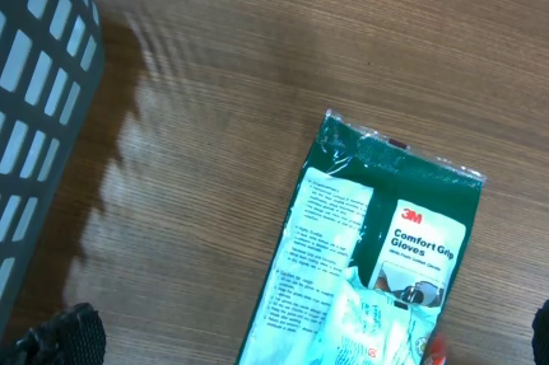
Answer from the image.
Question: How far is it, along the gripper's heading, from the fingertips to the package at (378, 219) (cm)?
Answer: Approx. 18.6 cm.

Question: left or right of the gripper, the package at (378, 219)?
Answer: Right, no doubt.

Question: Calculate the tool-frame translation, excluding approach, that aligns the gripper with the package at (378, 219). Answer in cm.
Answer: Shift 4.3 cm to the right and 8.5 cm down.

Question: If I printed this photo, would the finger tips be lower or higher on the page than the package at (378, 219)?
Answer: In the photo, the finger tips appear lower than the package at (378, 219).

